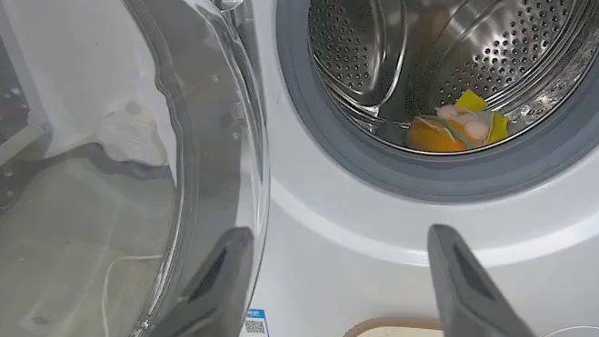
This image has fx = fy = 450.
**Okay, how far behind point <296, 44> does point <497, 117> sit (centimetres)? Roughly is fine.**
25 centimetres

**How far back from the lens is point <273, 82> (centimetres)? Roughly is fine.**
44 centimetres

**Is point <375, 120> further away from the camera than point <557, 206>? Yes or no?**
yes

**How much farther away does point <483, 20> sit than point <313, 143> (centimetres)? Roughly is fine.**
24 centimetres

